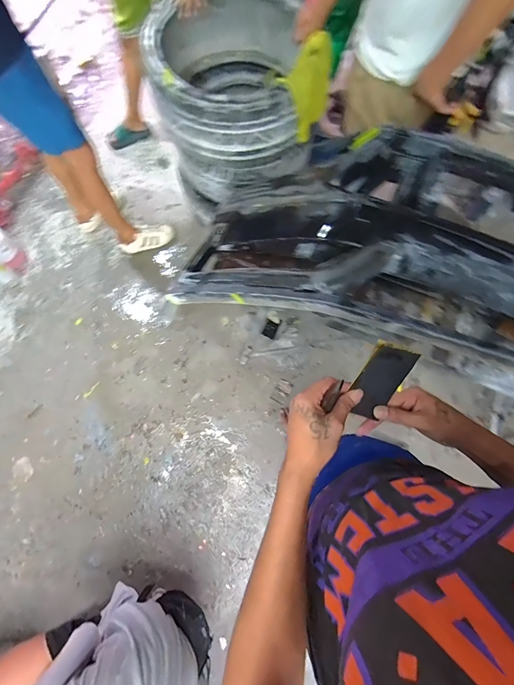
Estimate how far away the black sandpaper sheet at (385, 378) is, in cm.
40.2
